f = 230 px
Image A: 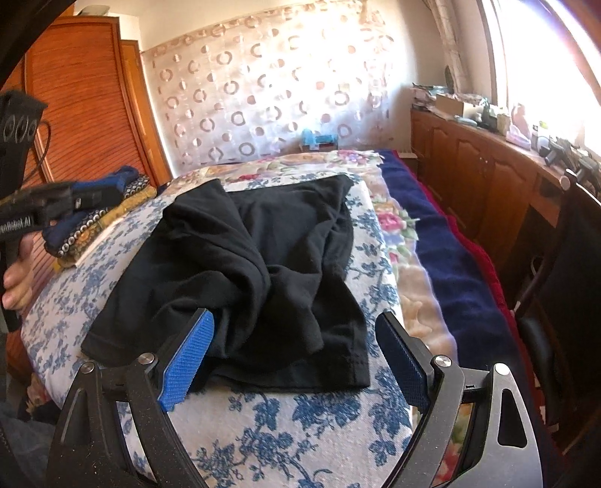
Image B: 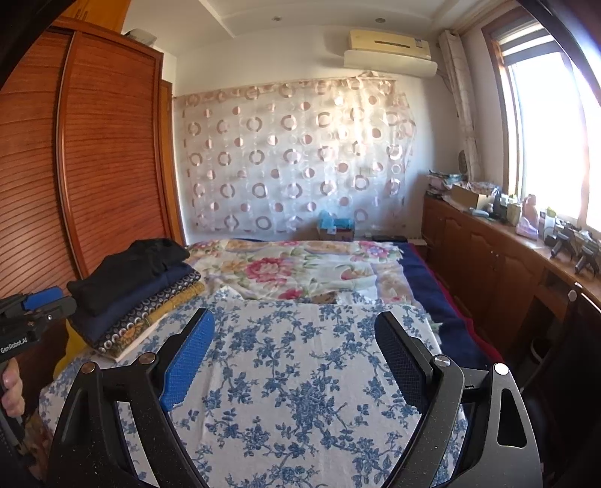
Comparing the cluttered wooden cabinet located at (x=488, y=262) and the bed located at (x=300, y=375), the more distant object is the cluttered wooden cabinet.
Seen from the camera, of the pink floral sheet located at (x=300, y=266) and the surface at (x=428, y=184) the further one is the surface at (x=428, y=184).
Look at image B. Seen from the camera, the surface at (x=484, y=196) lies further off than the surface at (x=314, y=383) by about 89.6 cm.
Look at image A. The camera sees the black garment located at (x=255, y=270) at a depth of 16.1 cm.
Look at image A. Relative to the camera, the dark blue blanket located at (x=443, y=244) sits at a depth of 57.9 cm.
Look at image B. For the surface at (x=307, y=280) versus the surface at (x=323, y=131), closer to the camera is the surface at (x=307, y=280).
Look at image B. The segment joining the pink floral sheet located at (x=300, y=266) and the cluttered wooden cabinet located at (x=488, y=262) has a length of 114.0 cm.
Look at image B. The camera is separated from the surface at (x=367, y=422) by 21.5 cm.
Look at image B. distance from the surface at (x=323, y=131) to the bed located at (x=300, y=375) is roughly 196.2 cm
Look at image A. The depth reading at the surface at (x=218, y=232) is 21.1 cm.
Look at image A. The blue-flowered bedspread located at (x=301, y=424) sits 11.6 cm from the camera.
